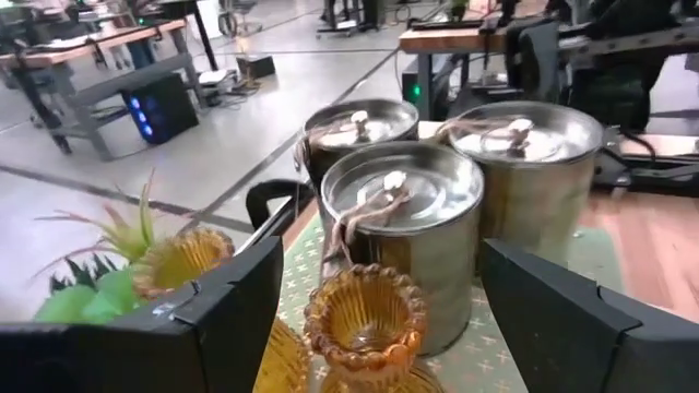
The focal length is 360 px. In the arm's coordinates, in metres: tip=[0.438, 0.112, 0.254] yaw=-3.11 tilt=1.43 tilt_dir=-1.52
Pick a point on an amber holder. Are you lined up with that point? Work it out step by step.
Amber holder: at (365, 312)
Where the gripper would land, going straight down: (387, 302)
Error right in the picture ≈ -0.008 m
Error up in the picture ≈ 0.002 m
Picture right, in the arm's axes = (cos(yaw), sin(yaw)) = (cos(-3.11), sin(-3.11)) = (-1.000, -0.032)
Picture up, in the arm's axes = (-sin(yaw), cos(yaw)) = (0.032, -1.000)
Move = error right × picture right + error up × picture up = -0.008 × (-1.000, -0.032) + 0.002 × (0.032, -1.000) = (0.008, -0.002) m
Goal = tip + move = (0.438, 0.112) + (0.008, -0.002) = (0.446, 0.110) m
Distance to move = √(0.008² + (-0.002)²) = 0.008 m
Lined up (within 0.02 m)? 0.008 < 0.02, so yes
